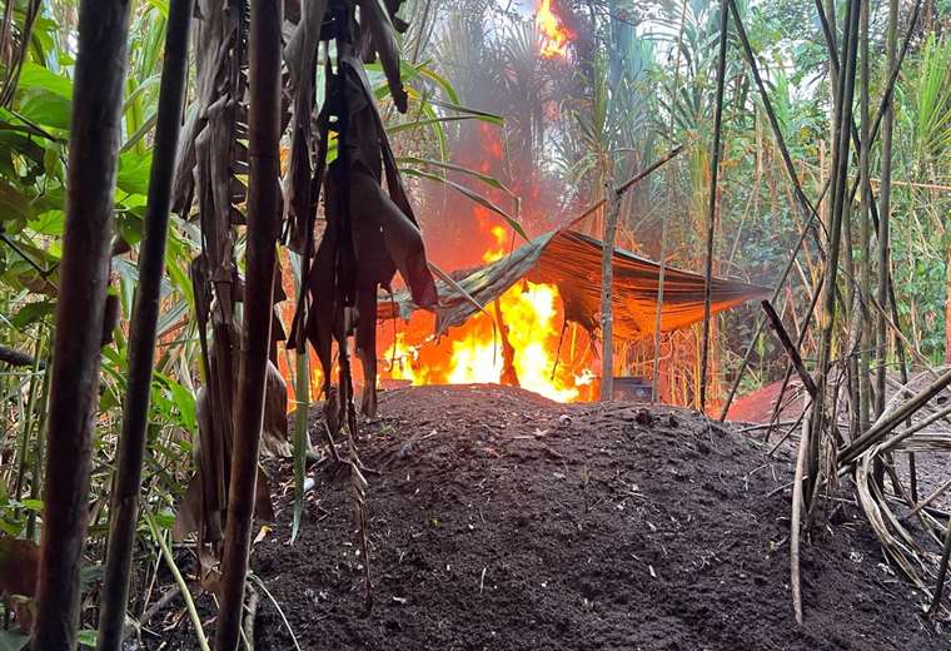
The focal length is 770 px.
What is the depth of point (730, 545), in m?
4.257
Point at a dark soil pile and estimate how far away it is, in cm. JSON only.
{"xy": [572, 542], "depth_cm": 429.7}
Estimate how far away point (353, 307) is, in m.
2.821
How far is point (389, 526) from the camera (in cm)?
437.5
